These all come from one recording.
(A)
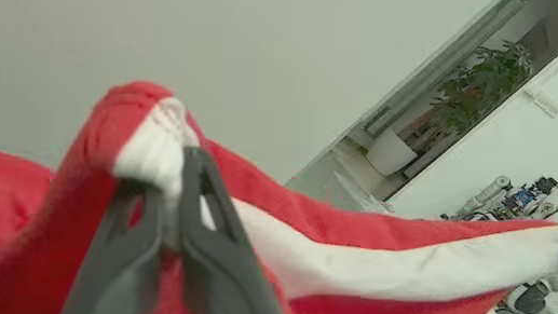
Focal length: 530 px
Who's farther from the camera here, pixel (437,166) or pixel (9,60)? Pixel (437,166)
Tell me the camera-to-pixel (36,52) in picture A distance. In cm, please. Approximately 54 cm
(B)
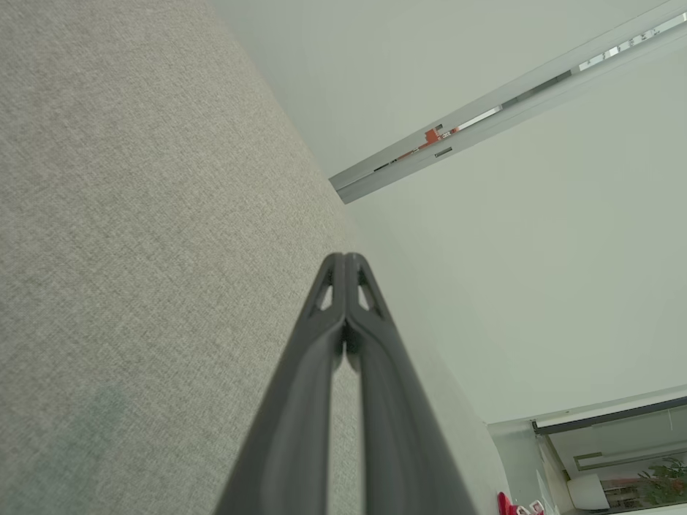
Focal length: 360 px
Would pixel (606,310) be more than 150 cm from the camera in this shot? No
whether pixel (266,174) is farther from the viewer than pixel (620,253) No
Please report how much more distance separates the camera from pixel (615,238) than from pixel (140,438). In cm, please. Approximately 63 cm
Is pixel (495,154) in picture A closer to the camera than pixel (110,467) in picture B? No
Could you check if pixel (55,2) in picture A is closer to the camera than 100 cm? Yes
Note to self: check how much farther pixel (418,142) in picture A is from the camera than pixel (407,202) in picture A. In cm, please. Approximately 81 cm
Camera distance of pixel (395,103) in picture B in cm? Approximately 67 cm
